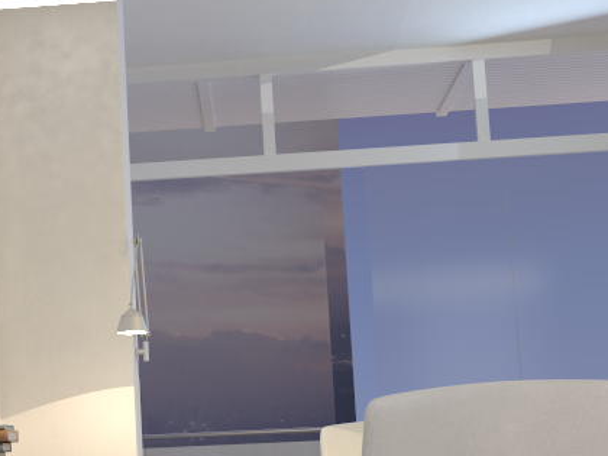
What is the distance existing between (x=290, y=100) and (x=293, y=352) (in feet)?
19.9

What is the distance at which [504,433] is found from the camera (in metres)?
2.85

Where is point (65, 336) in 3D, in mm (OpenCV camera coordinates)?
(-1249, 569, 6657)

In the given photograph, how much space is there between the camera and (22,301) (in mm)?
6681

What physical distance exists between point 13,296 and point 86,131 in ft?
3.18

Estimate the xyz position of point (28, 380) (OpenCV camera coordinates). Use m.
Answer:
(-1.44, 0.80, 6.61)

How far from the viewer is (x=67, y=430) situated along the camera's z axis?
259 inches

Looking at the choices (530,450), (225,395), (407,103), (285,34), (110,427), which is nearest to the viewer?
(530,450)

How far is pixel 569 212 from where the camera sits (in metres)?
9.54

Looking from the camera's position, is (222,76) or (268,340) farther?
(268,340)

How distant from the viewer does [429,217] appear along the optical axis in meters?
9.49

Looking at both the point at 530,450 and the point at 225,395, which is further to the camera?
the point at 225,395

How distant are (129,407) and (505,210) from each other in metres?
3.88

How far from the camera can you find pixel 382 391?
9269mm

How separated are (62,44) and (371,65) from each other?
325 centimetres

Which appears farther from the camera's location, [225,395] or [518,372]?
[225,395]

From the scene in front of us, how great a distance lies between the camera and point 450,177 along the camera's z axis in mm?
9545

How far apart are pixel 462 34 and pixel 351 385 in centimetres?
843

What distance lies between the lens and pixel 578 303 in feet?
30.9

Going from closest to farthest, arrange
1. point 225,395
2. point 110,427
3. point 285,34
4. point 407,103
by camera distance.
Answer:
point 110,427, point 285,34, point 407,103, point 225,395

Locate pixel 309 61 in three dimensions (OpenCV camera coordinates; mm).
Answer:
(26, -1220, 9626)

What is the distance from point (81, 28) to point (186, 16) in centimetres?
168

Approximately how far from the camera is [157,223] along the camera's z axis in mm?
14872
